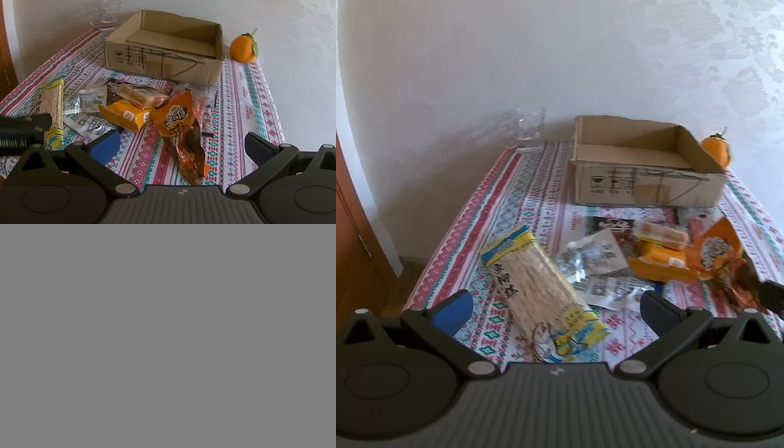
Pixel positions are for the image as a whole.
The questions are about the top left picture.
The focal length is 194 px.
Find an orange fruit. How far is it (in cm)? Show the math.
Position in the image: (244, 48)
Edge pixels: (242, 33), (244, 63)
Apparent size = sqrt((244 - 242)^2 + (63 - 33)^2) = 30 px
True size: about 8.7 cm
Distance from the camera = focal length * true size / apparent size = 194 * 8.7 / 30 = 56.3 cm
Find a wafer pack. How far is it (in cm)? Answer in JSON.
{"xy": [140, 95], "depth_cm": 28.6}
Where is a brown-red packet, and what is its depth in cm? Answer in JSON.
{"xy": [187, 148], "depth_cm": 26.2}
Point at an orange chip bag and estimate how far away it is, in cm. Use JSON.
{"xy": [176, 115], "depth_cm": 29.3}
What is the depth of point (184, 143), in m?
0.266
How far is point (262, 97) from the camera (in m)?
0.422
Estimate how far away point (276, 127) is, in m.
0.349
